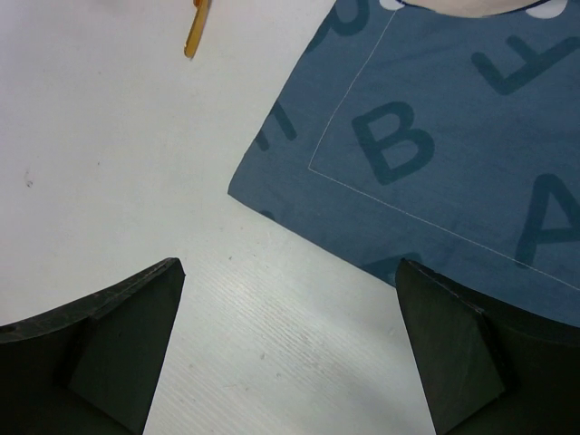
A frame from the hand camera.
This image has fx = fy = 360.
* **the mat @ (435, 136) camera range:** 24.5 centimetres
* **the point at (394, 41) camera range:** 26.2 centimetres
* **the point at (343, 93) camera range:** 26.8 centimetres
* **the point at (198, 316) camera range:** 27.8 centimetres
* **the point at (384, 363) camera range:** 23.5 centimetres
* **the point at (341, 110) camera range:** 26.7 centimetres
